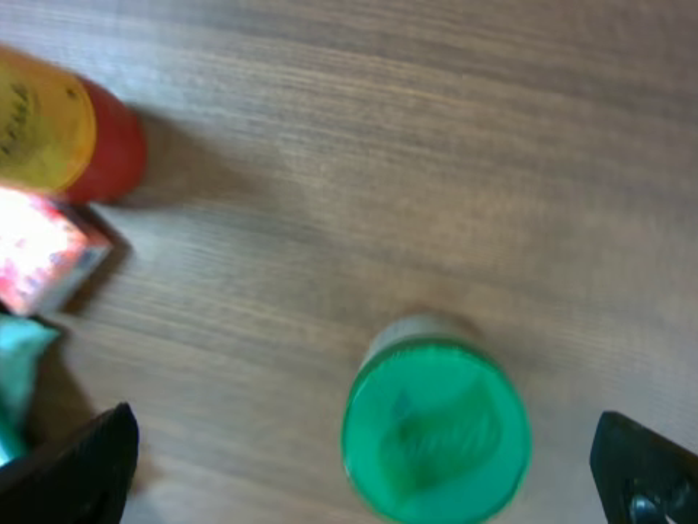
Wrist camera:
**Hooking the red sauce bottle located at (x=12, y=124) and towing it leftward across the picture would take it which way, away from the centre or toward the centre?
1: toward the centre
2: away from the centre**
2: away from the centre

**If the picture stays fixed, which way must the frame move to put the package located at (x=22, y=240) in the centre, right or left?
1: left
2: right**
1: left

